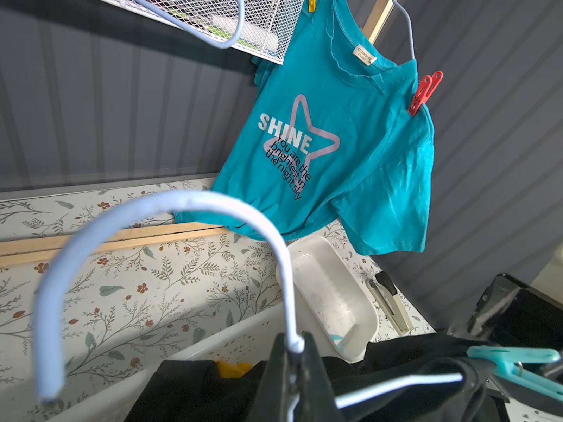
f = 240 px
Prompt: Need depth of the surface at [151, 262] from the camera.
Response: 0.460 metres

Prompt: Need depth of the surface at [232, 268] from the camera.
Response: 0.525 metres

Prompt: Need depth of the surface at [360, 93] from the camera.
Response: 0.389 metres

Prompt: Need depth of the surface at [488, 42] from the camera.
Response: 0.519 metres

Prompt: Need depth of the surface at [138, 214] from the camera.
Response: 0.062 metres

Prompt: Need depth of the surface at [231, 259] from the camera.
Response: 0.541 metres

